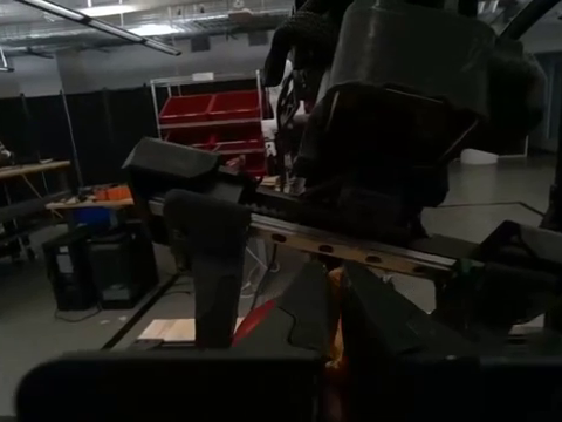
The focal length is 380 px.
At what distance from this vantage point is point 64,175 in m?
3.976

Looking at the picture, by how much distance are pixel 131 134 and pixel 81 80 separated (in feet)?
4.028

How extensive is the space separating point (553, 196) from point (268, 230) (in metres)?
0.569

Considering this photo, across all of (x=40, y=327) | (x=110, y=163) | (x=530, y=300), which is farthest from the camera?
(x=110, y=163)

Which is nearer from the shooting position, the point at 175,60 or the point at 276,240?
the point at 276,240

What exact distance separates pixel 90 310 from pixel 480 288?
3215 millimetres

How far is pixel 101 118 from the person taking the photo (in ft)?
15.259

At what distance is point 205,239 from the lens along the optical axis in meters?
0.133

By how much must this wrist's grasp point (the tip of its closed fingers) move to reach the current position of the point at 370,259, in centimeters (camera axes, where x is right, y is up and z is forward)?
(2.0, 0.0, 4.4)

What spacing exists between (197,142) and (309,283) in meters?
4.585

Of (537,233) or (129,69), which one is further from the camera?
(129,69)

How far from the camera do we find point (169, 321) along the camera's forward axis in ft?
2.725

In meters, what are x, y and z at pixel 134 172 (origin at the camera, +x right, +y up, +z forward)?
(-0.052, 0.013, 0.138)

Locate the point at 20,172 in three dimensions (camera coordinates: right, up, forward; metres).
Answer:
(-2.212, 0.322, 3.345)

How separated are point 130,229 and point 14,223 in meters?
1.363

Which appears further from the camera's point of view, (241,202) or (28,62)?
(28,62)

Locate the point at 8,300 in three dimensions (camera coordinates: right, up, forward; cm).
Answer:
(-218.9, -72.4, 316.2)

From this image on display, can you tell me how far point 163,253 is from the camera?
12.739 feet

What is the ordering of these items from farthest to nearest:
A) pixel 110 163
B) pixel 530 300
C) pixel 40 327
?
pixel 110 163, pixel 40 327, pixel 530 300

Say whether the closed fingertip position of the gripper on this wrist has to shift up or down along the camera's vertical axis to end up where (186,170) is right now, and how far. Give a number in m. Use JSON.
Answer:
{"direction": "up", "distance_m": 0.034}

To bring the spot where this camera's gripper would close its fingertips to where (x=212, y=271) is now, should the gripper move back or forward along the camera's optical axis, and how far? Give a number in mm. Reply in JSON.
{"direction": "forward", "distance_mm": 24}

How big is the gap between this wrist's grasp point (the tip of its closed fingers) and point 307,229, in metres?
0.044

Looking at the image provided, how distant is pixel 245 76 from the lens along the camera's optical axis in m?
4.558

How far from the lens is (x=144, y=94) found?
4651 mm

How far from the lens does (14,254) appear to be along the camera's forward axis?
402.7 centimetres

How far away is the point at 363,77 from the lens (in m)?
0.103

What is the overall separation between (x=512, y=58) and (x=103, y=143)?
5078 mm
